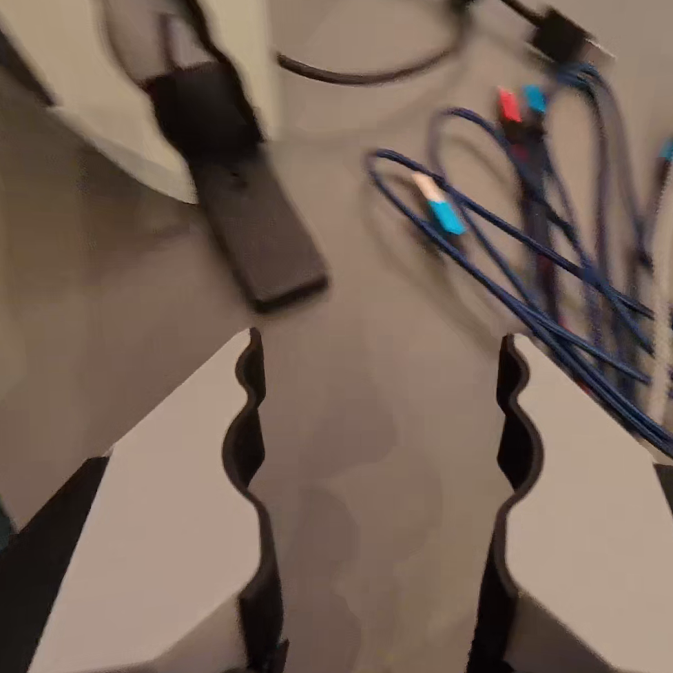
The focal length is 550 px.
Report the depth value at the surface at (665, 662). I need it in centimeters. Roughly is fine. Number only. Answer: 6
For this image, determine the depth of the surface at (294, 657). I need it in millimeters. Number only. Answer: 172
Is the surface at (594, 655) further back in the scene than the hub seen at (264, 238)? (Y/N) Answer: N
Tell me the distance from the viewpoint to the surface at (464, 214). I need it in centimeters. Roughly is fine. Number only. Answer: 21
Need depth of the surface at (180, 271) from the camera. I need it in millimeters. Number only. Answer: 223
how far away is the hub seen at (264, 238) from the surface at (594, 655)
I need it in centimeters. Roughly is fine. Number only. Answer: 18
